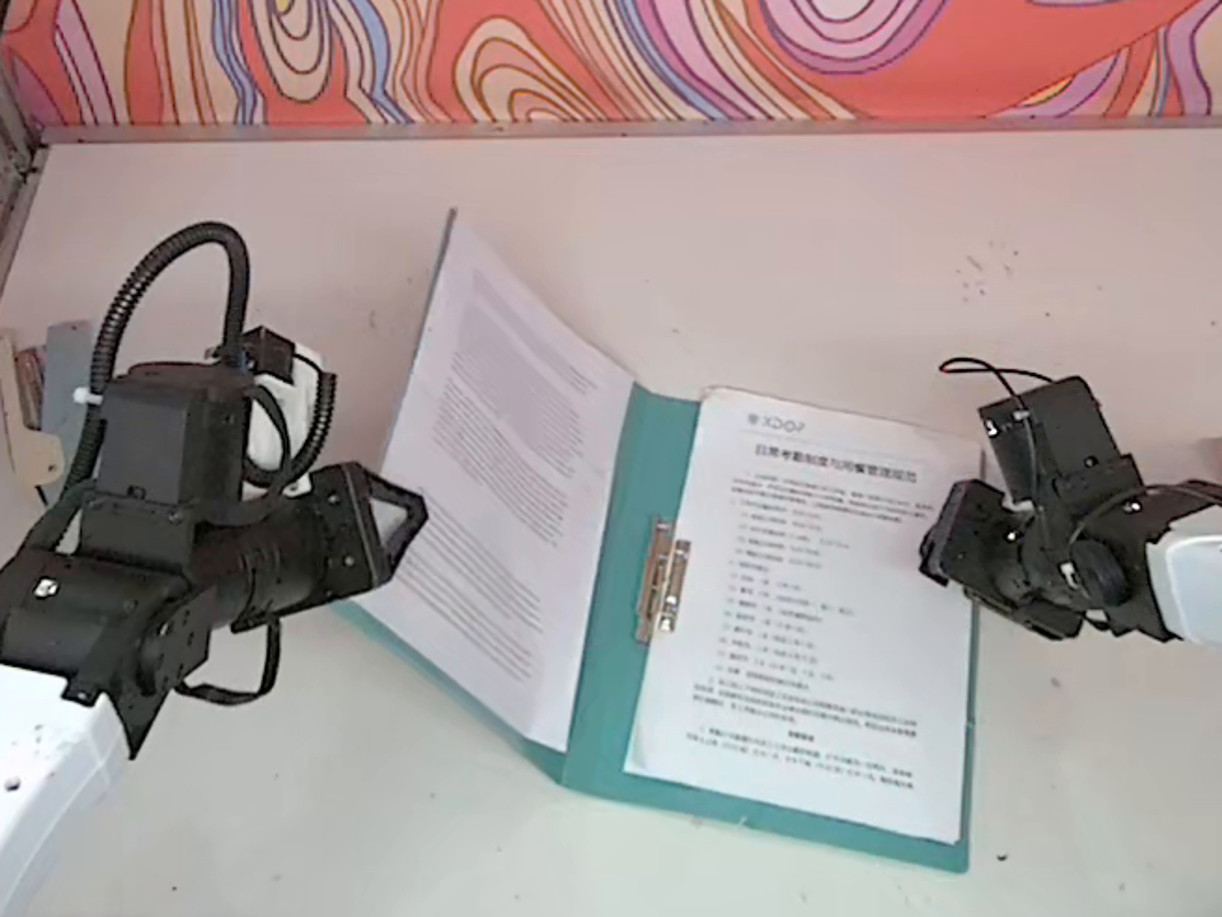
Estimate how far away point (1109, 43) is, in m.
1.228
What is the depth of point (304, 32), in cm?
119.6
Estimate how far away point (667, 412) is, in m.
1.033
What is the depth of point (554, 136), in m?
1.272
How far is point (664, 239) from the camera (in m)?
1.264
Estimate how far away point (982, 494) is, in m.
0.863
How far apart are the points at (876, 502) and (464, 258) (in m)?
0.349
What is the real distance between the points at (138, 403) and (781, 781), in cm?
49.1
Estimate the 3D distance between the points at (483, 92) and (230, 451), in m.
0.680
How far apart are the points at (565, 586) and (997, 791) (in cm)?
30.5
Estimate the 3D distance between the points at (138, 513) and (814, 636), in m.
0.496
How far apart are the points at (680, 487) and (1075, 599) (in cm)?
34.3
